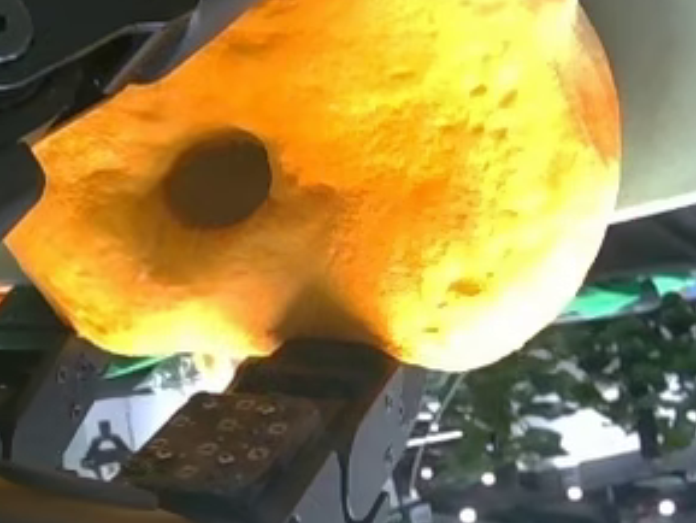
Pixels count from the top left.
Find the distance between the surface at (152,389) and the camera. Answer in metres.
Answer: 1.002 metres
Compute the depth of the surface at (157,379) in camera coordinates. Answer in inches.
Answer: 39.1 inches
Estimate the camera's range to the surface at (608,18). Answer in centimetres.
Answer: 15.4 centimetres
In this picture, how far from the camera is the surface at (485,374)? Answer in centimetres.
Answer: 426.3 centimetres
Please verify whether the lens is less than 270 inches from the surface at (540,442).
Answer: yes
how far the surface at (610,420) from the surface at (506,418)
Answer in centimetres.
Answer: 51.7 centimetres
